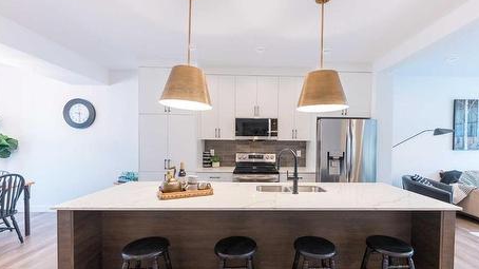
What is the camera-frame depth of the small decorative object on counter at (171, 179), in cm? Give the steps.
Opposite edges: (170, 167), (170, 192)
Physical size across the view ≈ 19.5 cm
Apparent size = 192 − 167 = 25 px
Focal length ≈ 240 px
Distance = focal length × physical size / apparent size = 240 × 19.5 / 25 = 187.2 cm
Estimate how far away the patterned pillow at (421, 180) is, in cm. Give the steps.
Opposite edges: (410, 176), (431, 184)
Physical size across the view ≈ 36.8 cm
Apparent size = √((431 − 410)² + (184 − 176)²) = 22 px
Distance = focal length × physical size / apparent size = 240 × 36.8 / 22 = 401.5 cm
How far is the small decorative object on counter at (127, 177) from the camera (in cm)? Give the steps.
Opposite edges: (117, 178), (138, 175)
Physical size across the view ≈ 35.2 cm
Apparent size = √((138 − 117)² + (178 − 175)²) = 21 px
Distance = focal length × physical size / apparent size = 240 × 35.2 / 21 = 402.3 cm
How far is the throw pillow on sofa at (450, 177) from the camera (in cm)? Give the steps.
Opposite edges: (439, 175), (462, 173)
Physical size across the view ≈ 41.1 cm
Apparent size = √((462 − 439)² + (175 − 173)²) = 23 px
Distance = focal length × physical size / apparent size = 240 × 41.1 / 23 = 428.9 cm
